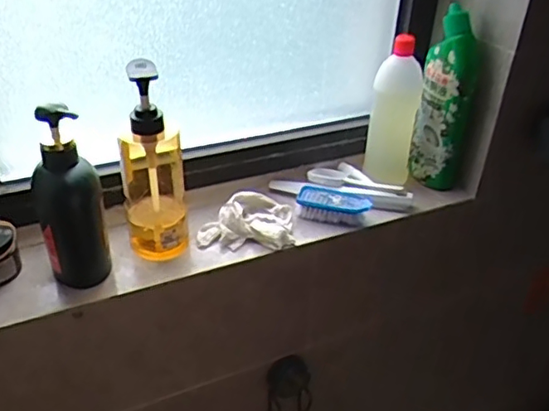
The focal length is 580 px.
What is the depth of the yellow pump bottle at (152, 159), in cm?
65.8
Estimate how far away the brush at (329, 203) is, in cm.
76.4
